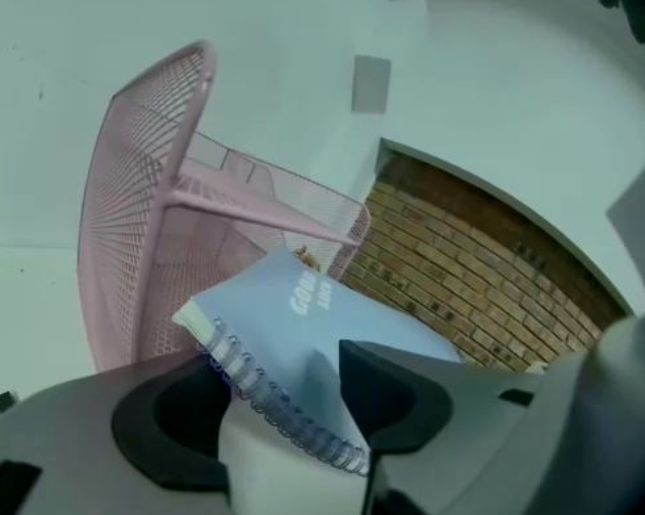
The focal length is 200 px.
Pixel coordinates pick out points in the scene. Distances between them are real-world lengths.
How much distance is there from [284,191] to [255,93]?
1.010ft

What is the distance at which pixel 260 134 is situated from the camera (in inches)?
17.39

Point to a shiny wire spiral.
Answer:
(288, 410)

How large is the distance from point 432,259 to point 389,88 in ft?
2.263

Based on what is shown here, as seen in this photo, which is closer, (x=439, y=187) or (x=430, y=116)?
(x=430, y=116)

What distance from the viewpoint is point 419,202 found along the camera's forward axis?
0.833 meters

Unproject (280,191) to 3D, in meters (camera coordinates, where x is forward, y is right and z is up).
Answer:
(0.284, -0.061, 0.100)

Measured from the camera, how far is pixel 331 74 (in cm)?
52.4

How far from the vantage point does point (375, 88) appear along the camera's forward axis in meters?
0.623

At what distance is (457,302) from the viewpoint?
0.779 m

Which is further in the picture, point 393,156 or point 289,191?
point 393,156

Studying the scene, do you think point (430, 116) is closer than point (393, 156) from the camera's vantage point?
Yes

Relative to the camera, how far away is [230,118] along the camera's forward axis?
34.9cm

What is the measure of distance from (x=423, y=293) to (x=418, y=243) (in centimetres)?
21.2

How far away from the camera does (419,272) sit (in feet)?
2.737

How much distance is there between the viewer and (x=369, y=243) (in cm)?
90.4

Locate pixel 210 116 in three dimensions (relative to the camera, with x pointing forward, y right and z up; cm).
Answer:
(30.9, -21.5, 29.2)

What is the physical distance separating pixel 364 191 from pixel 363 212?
68.3cm
